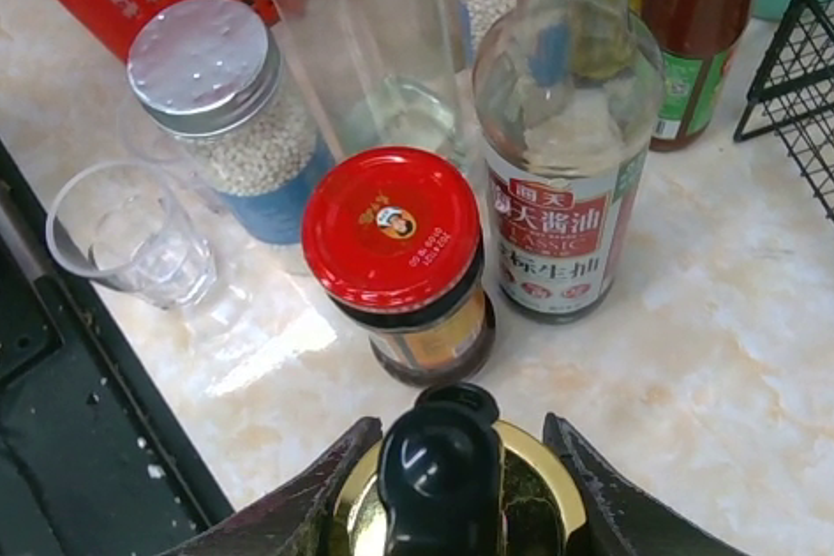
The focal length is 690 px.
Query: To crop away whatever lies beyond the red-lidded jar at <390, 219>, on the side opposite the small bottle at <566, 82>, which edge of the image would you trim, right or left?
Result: left
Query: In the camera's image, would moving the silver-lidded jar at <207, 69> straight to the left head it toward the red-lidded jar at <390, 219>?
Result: no
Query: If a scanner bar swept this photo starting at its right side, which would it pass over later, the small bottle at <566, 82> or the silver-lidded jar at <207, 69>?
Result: the silver-lidded jar
